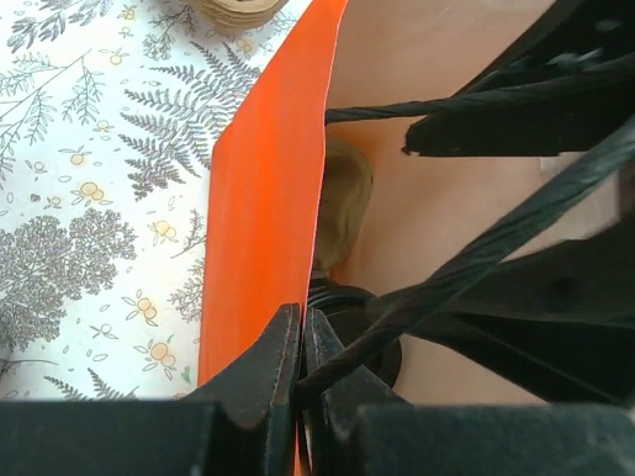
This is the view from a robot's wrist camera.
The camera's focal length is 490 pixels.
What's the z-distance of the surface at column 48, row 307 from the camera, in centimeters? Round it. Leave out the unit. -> 33
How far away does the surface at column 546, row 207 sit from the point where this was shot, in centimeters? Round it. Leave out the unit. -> 6
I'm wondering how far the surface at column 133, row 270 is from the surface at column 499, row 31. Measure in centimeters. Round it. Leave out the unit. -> 28
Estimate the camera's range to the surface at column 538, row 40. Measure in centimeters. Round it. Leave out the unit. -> 16
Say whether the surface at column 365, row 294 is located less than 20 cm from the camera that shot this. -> No.
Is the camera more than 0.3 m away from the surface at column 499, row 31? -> No.
